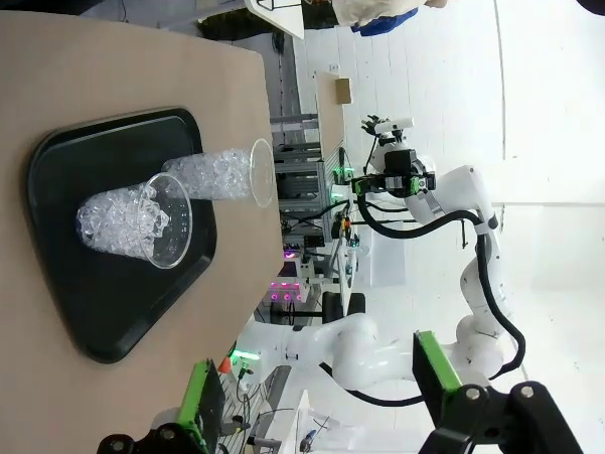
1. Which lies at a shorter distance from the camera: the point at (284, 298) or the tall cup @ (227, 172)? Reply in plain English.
The tall cup @ (227, 172).
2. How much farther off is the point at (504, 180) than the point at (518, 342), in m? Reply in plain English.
The point at (504, 180) is farther by 3.11 m.
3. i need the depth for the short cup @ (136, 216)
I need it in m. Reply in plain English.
Looks like 0.30 m.
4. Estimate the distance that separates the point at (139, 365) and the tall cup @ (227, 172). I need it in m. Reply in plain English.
My estimate is 0.28 m.
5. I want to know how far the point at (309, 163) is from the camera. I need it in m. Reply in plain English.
Maybe 2.58 m.
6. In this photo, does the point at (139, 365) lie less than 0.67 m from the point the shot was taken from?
yes
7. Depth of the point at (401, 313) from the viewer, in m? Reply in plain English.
4.40 m or so.
